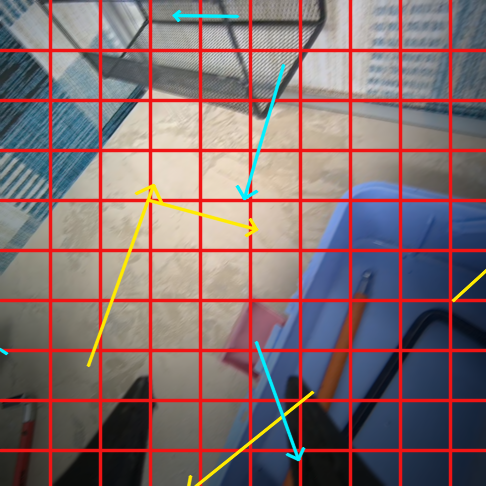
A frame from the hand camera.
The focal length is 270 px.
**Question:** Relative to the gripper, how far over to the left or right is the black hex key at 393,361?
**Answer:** right by 13.2 cm

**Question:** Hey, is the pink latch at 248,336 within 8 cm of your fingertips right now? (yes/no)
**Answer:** no

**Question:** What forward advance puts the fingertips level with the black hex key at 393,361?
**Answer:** roughly 8.0 cm

